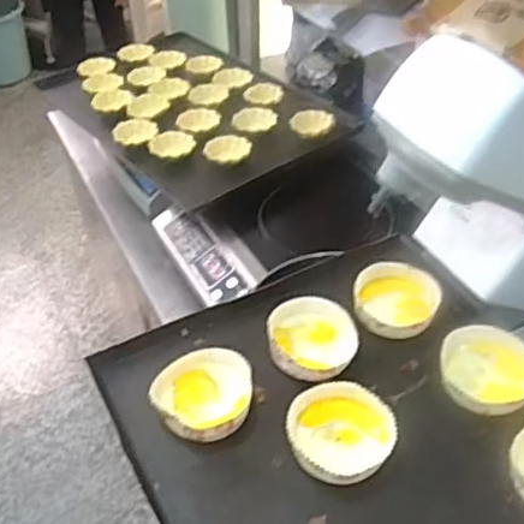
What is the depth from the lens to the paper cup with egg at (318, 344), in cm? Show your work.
Opposite edges: (267, 338), (359, 338)
Physical size across the line of sight ≈ 9.6 cm
Size in the image = 359 − 267 = 92 px
Focal length ≈ 670 px
Depth = focal length × physical size / size in the image = 670 × 9.6 / 92 = 69.9 cm
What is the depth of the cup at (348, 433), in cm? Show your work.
Opposite edges: (285, 432), (398, 432)
Physical size across the line of sight ≈ 10.5 cm
Size in the image = 398 − 285 = 113 px
Depth = focal length × physical size / size in the image = 670 × 10.5 / 113 = 62.3 cm
